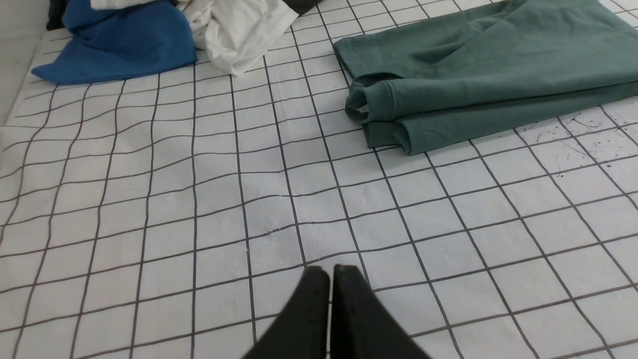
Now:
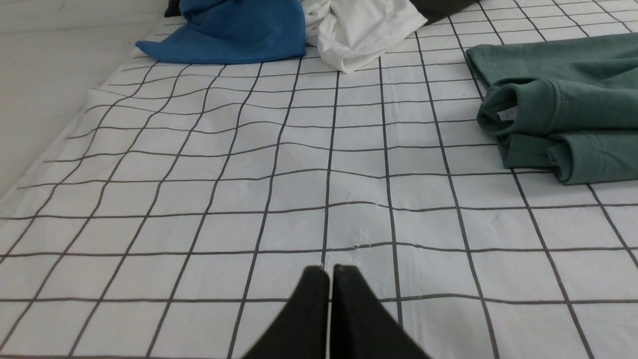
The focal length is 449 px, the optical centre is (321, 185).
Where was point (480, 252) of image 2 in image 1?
[356, 218]
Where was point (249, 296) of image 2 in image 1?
[197, 285]
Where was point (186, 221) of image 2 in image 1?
[131, 237]
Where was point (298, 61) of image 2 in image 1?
[192, 67]
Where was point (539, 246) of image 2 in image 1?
[393, 206]
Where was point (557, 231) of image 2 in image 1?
[405, 192]
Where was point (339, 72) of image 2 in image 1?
[231, 75]
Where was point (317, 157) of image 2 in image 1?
[228, 163]
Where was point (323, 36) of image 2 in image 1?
[211, 43]
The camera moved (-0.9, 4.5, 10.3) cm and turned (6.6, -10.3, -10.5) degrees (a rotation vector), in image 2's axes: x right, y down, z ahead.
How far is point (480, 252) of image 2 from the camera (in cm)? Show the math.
Match in image 1: (356, 218)
Lens distortion: small
Without the rotation = (356, 218) rotated by (-6.6, 10.3, 10.5) degrees = (428, 286)
Parallax in x = 428 - 480 = -52 px
Pixels from centre = 428 - 321 = 107 px
Depth = (focal length × move right - pixels from centre × move ahead) / parallax = (449 × (-0.9) - 107 × 10.3) / (-52) = (-404.1 - 1102.1) / (-52) = -1506.2 / (-52) = 29.0 cm
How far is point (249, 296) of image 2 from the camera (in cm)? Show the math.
Match in image 1: (197, 285)
Lens distortion: small
Without the rotation = (197, 285) rotated by (-6.6, 10.3, 10.5) degrees = (257, 319)
Parallax in y = 319 - 296 = 23 px
Pixels from centre = 319 - 185 = 134 px
Depth = (focal length × move down - pixels from centre × move ahead) / parallax = (449 × 4.5 - 134 × 10.3) / 23 = (2020.5 - 1380.2) / 23 = 640.3 / 23 = 27.8 cm
